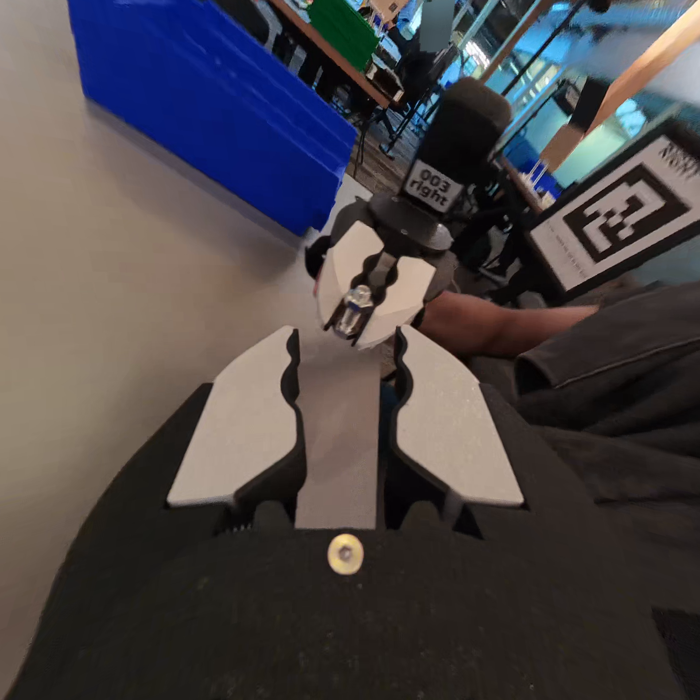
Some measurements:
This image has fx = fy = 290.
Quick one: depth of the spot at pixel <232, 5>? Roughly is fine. Looks like 153 cm.
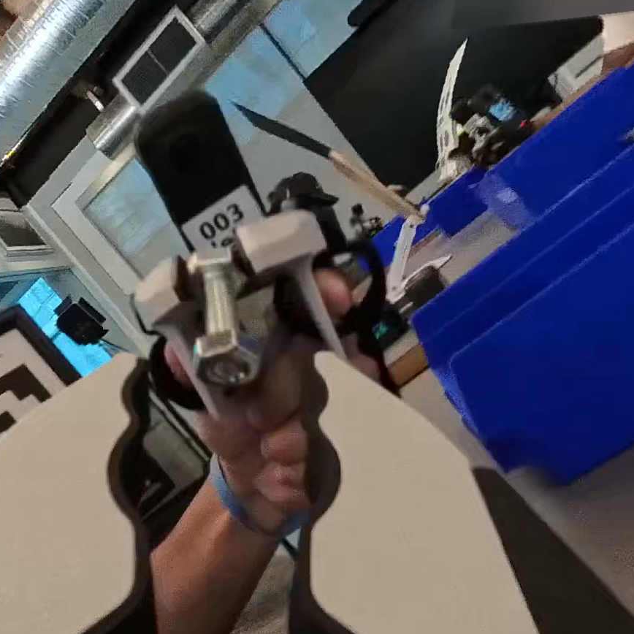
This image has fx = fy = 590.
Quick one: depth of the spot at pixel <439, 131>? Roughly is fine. Looks like 252 cm.
